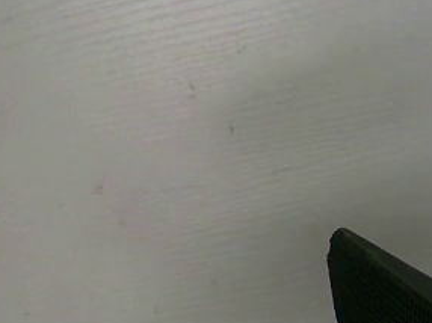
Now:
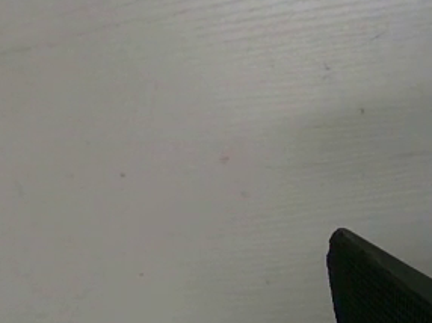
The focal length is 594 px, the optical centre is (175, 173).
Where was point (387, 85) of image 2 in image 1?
[254, 101]
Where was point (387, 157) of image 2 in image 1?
[261, 175]
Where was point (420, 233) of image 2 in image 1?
[301, 248]
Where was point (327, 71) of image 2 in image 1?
[192, 91]
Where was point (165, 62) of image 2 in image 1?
[26, 91]
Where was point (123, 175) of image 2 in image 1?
out of view
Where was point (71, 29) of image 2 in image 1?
out of view
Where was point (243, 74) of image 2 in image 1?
[109, 99]
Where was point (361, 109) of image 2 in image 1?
[231, 127]
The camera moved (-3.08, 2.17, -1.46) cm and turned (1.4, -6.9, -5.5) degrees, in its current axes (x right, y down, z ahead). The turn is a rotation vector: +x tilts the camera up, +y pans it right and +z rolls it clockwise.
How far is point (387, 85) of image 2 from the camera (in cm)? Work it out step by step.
Match in image 1: (254, 101)
Lens distortion: small
Without the rotation = (254, 101) rotated by (-1.4, 6.9, 5.5) degrees = (334, 126)
Disparity in x = 334 − 387 = -53 px
Pixels from centre = 334 − 175 = 159 px
Depth = (focal length × move right − pixels from centre × move ahead) ÷ disparity = (594 × (-3.08) − 159 × (-1.46)) ÷ (-53) = (-1829.52 − (-232.14)) ÷ (-53) = -1597.38 ÷ (-53) = 30.1 cm
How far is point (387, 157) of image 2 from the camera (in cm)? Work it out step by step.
Match in image 1: (261, 175)
Lens distortion: small
Without the rotation = (261, 175) rotated by (-1.4, 6.9, 5.5) degrees = (334, 202)
Disparity in x = 334 − 387 = -53 px
Pixels from centre = 334 − 175 = 159 px
Depth = (focal length × move right − pixels from centre × move ahead) ÷ disparity = (594 × (-3.08) − 159 × (-1.46)) ÷ (-53) = (-1829.52 − (-232.14)) ÷ (-53) = -1597.38 ÷ (-53) = 30.1 cm
